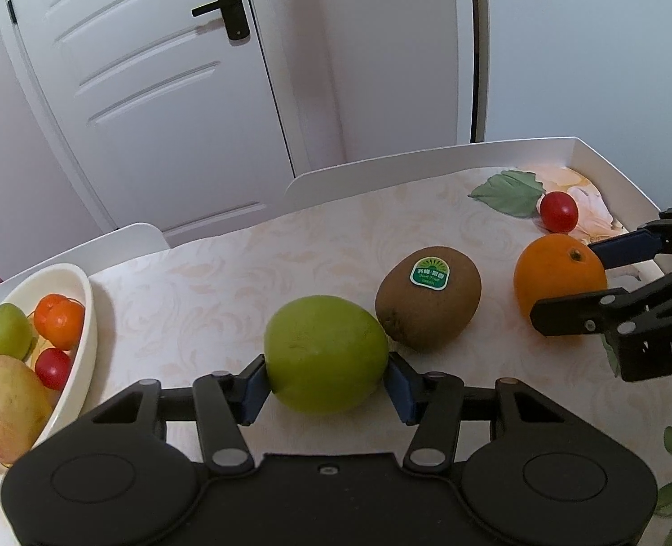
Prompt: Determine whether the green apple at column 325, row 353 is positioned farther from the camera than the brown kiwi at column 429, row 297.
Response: no

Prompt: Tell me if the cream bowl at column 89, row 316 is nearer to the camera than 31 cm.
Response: yes

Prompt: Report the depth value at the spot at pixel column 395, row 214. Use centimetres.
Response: The distance between the lens and the spot at pixel column 395, row 214 is 24.1 cm.

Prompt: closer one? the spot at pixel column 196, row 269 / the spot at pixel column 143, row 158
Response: When the spot at pixel column 196, row 269 and the spot at pixel column 143, row 158 are compared by distance to the camera, the closer is the spot at pixel column 196, row 269.

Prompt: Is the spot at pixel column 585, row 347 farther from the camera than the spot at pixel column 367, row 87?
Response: no

